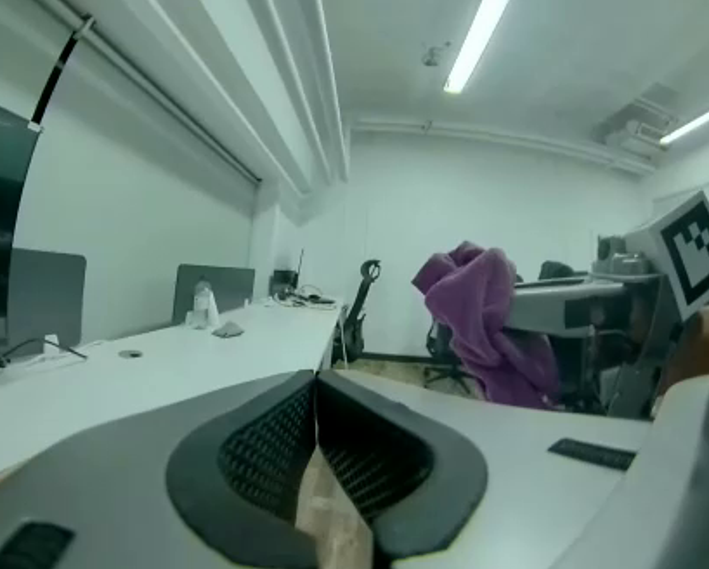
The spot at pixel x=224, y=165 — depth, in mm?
I'd estimate 1474mm.
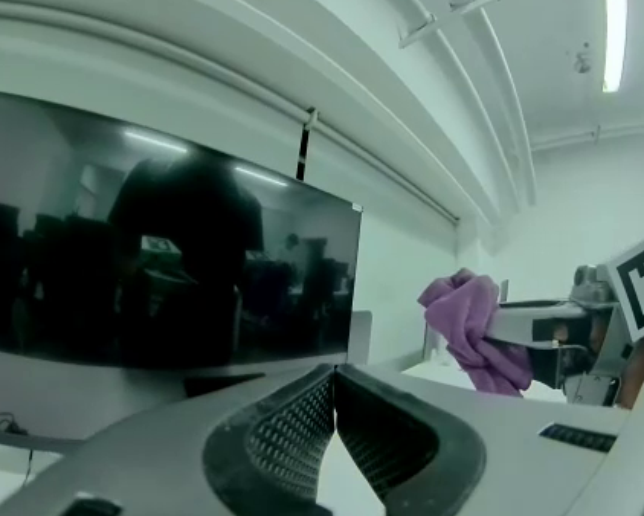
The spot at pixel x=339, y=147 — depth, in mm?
I'd estimate 999mm.
